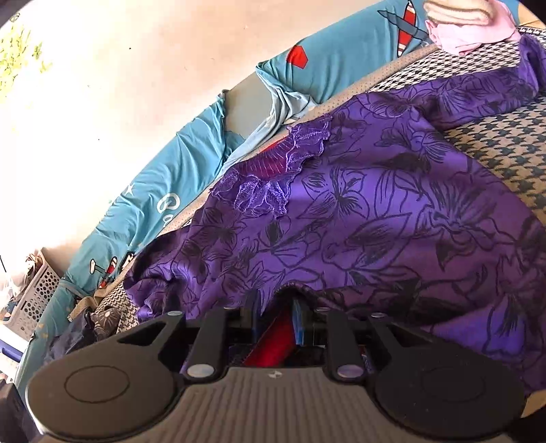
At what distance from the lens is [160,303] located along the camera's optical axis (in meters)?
0.35

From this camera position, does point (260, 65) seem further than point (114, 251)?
No

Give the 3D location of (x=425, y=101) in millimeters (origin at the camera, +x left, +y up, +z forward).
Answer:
(-185, 165, 239)

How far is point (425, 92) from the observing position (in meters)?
0.28

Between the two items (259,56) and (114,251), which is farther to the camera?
(114,251)

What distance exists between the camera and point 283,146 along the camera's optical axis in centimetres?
41.1

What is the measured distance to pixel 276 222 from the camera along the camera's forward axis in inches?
12.52

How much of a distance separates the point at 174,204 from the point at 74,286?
0.57m

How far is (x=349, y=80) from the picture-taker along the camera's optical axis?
469 millimetres

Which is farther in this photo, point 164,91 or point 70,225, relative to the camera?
point 70,225

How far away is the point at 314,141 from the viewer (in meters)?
0.38

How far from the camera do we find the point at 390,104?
0.31 meters

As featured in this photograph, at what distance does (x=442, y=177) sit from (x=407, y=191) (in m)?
0.04

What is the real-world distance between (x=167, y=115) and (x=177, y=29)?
0.24m

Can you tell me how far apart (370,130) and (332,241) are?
0.628 feet

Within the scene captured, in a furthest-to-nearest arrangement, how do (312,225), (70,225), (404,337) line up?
(70,225), (312,225), (404,337)

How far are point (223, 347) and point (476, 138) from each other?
29.4 centimetres

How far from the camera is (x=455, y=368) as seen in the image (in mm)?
47

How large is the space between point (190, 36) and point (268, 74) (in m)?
0.25

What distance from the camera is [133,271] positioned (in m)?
0.39

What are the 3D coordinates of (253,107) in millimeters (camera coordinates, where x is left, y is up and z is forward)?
(47, 284, 511)

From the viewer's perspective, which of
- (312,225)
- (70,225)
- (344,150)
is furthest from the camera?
(70,225)

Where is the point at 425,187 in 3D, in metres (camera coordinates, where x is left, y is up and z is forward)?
(-0.119, 0.038, 0.172)
